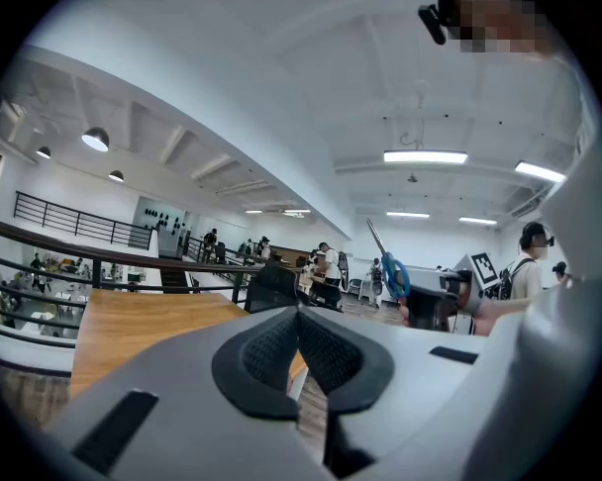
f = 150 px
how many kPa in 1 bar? 100 kPa
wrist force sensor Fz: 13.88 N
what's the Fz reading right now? The wrist force sensor reads 13.88 N on Fz.
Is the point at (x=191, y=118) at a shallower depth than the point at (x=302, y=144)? Yes
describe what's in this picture A fisheye view past a grey gripper with black jaws shows a bright white open-plan space with a wooden table, dark railings, several people and blue-handled scissors held up at the right.
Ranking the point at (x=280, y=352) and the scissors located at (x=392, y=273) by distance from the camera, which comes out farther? The scissors located at (x=392, y=273)
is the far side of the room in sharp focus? No, the background is fairly soft and lacks fine detail.
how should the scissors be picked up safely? Grip them by the handles with the blades closed and pointed away from people.
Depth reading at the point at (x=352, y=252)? Roughly 550.2 cm
